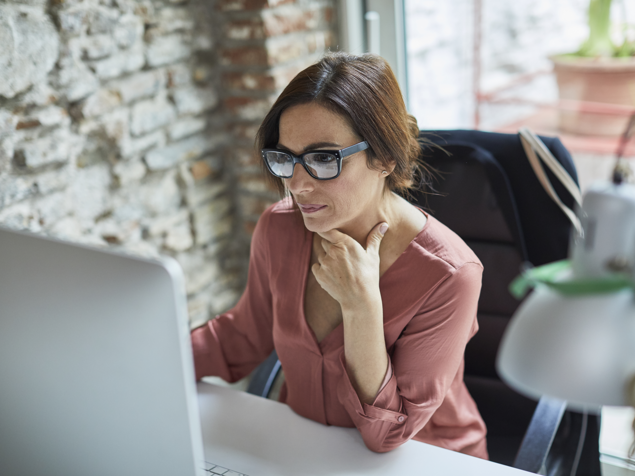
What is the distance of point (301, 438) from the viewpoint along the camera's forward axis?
107 cm

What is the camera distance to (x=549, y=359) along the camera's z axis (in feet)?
1.63

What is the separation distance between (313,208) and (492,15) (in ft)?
4.36

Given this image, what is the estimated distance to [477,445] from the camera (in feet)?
3.99

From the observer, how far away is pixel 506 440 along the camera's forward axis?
55.9 inches

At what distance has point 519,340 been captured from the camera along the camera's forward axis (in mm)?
530

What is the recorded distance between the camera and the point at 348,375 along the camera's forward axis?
107 centimetres

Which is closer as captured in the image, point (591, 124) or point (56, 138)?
point (56, 138)

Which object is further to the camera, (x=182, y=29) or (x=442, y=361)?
(x=182, y=29)

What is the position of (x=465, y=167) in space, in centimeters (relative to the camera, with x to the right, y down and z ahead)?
(34, -16, 131)

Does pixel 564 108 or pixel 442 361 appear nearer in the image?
pixel 442 361

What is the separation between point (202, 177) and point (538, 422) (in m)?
1.36

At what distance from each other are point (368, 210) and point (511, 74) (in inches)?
48.7

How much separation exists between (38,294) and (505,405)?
1138 millimetres

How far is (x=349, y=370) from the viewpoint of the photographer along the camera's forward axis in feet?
3.51

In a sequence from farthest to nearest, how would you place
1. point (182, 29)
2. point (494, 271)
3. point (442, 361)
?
point (182, 29), point (494, 271), point (442, 361)

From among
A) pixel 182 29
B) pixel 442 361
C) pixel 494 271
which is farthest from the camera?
pixel 182 29

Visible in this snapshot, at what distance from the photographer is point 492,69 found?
2.15m

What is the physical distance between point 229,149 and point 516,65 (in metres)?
1.09

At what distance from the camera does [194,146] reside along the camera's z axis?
1.97 m

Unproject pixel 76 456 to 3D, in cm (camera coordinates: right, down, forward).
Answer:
(-32, 29, 78)

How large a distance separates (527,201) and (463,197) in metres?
0.14

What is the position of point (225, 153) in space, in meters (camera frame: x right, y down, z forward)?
(-0.34, -0.31, 2.11)
